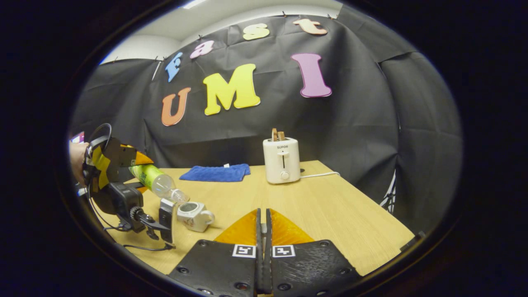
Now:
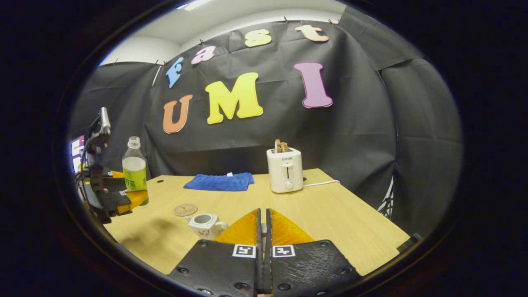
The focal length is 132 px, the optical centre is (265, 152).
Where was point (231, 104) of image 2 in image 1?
[228, 94]
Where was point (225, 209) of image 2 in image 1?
[217, 199]
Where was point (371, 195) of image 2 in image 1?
[372, 189]
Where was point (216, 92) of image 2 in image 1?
[214, 83]
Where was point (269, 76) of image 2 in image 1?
[267, 67]
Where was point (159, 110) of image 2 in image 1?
[158, 103]
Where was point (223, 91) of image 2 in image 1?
[220, 82]
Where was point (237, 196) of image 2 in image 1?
[231, 187]
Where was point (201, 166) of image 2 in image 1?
[199, 158]
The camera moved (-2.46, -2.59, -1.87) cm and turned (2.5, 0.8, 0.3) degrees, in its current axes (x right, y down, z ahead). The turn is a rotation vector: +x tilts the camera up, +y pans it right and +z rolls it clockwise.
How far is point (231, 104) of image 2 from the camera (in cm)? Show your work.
In image 1: (228, 94)
Lens distortion: too large to triangulate
Depth by eye ≈ 69.8 cm
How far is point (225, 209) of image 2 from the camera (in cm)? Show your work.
In image 1: (217, 199)
Lens distortion: too large to triangulate
Depth by eye ≈ 37.4 cm
